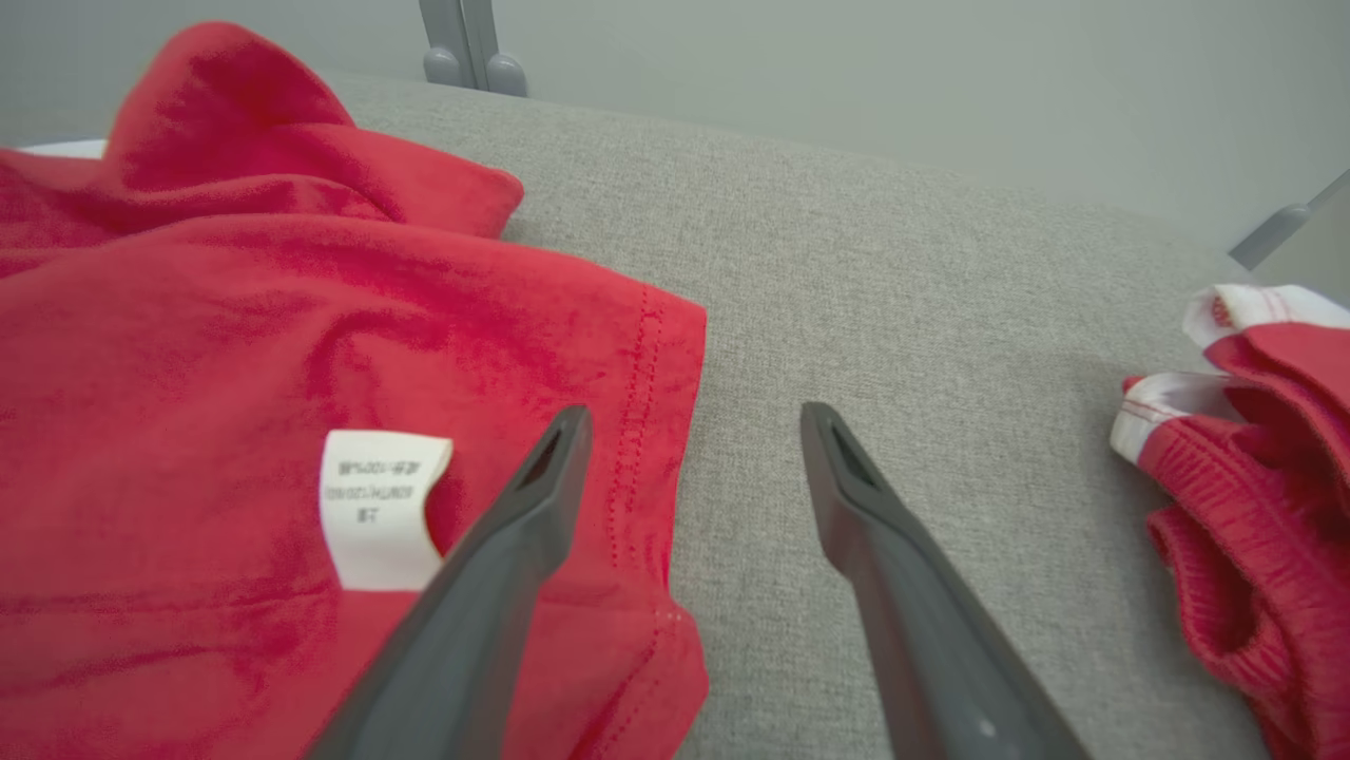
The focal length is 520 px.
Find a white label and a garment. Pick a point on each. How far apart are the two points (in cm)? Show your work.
White label: pixel (382, 468), depth ≈ 9.5 cm
Garment: pixel (1235, 436), depth ≈ 13.1 cm
Gap across the image ≈ 20.3 cm
Depth gap = 13.1 - 9.5 = 3.6 cm
Distance = √(gap across the image² + depth gap²) = √(20.3² + 3.6²) = 20.6 cm
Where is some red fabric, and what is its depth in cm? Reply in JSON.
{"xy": [269, 293], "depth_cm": 10.1}
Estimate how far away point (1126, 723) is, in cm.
12.5
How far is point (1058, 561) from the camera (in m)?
0.15
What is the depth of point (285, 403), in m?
0.10
